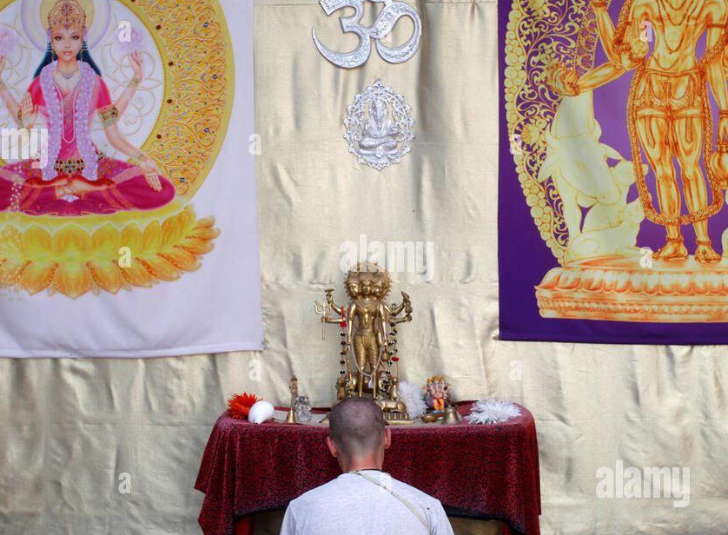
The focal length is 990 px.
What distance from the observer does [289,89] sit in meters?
5.14

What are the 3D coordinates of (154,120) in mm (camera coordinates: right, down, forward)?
(-1071, -751, 5092)

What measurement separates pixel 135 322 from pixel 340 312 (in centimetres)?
111

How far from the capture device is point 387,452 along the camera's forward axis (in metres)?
4.16

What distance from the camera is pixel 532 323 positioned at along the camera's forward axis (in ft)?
16.6

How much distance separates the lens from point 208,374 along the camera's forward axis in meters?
5.10

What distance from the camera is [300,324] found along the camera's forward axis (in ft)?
16.7

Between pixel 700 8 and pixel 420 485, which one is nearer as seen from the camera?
pixel 420 485

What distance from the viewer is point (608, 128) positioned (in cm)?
505

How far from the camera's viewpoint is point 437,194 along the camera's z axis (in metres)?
5.10

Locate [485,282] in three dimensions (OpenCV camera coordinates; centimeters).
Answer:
(63, 8, 507)

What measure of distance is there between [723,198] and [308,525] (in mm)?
3358

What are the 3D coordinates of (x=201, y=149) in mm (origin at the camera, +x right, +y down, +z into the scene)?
(-827, -600, 5081)

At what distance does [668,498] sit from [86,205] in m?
3.35

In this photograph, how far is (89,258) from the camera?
5.08 meters

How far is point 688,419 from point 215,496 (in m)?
2.46

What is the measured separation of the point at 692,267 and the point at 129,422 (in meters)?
3.01

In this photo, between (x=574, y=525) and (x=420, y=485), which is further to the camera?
(x=574, y=525)

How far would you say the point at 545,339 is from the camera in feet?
16.5

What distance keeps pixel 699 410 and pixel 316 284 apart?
2.09m

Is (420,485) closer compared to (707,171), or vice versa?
(420,485)
